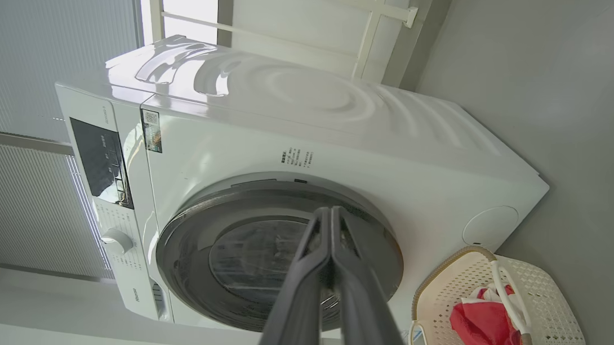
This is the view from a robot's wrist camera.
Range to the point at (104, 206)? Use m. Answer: 0.450
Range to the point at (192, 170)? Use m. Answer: 0.417
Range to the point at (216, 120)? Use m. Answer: 0.384
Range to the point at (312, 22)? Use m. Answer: 1.110
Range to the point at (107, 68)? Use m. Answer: 0.417
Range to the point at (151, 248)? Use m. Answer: 0.500
